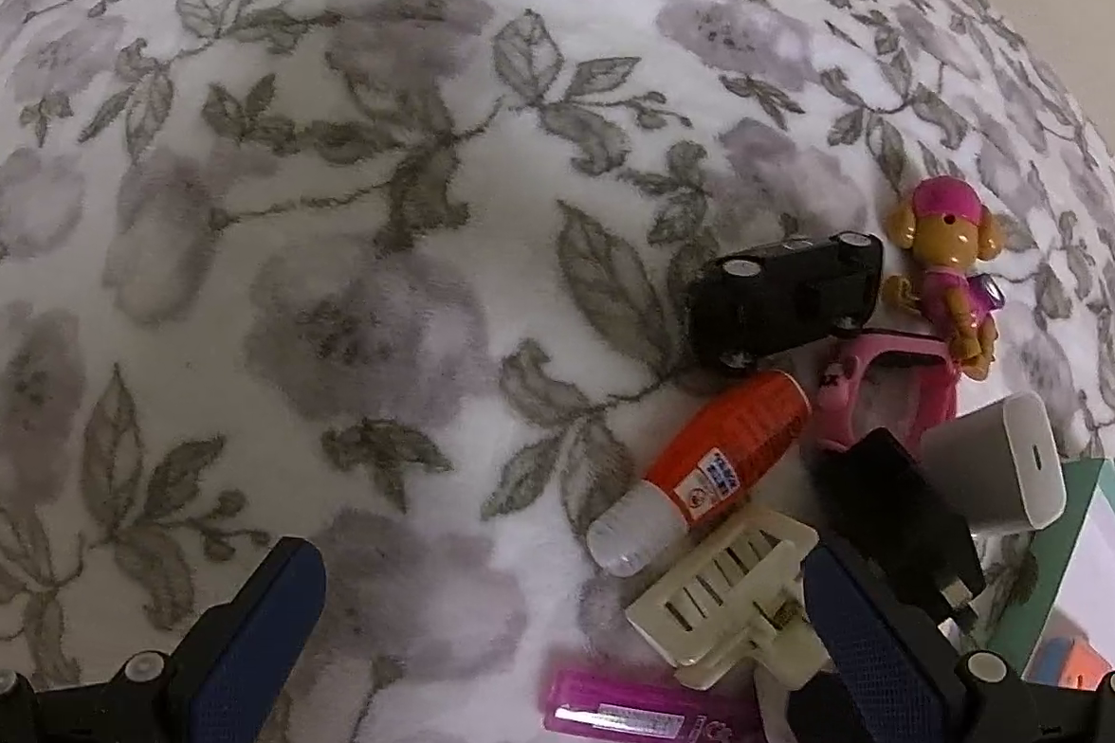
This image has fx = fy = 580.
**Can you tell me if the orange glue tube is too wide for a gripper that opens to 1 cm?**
Yes.

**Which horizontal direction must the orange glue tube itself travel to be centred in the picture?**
Left.

